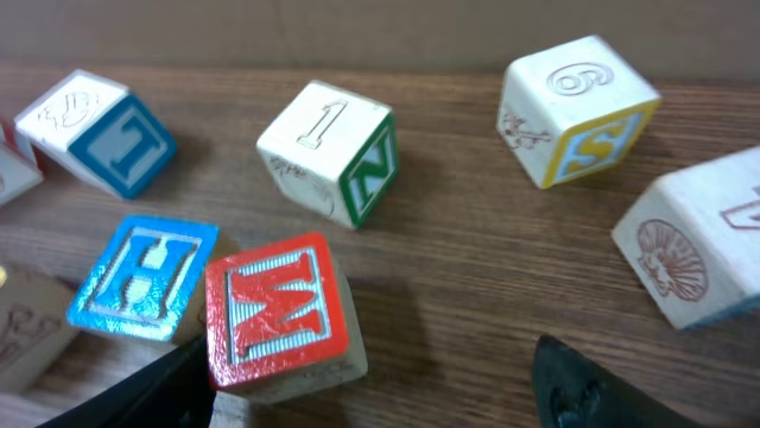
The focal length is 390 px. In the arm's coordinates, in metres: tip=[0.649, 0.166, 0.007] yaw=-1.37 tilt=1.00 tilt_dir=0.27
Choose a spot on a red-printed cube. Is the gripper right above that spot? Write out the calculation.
Red-printed cube: at (286, 345)
Spot straight below the gripper: (381, 370)
Gap right in the image ≈ -0.017 m
Gap up in the image ≈ -0.001 m
Image right, in the arm's axes = (cos(yaw), sin(yaw)) = (cos(-1.37), sin(-1.37)) = (0.199, -0.980)
Image up, in the arm's axes = (-sin(yaw), cos(yaw)) = (0.980, 0.199)
Move = gap right × image right + gap up × image up = -0.017 × (0.199, -0.980) + (-0.001) × (0.980, 0.199) = (-0.004, 0.016) m
Goal = tip + move = (0.649, 0.166) + (-0.004, 0.016) = (0.645, 0.182) m
Length of the move = √((-0.004)² + 0.016²) = 0.016 m
Lined up (within 0.02 m)? 0.016 < 0.02, so yes
